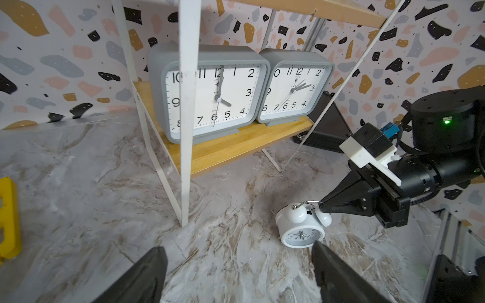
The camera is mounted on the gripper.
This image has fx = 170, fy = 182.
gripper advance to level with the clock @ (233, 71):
158 mm
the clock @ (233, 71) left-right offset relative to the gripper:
8 mm to the left
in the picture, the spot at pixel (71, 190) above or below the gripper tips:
above
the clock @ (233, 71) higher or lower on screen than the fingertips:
higher
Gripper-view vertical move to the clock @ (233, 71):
up
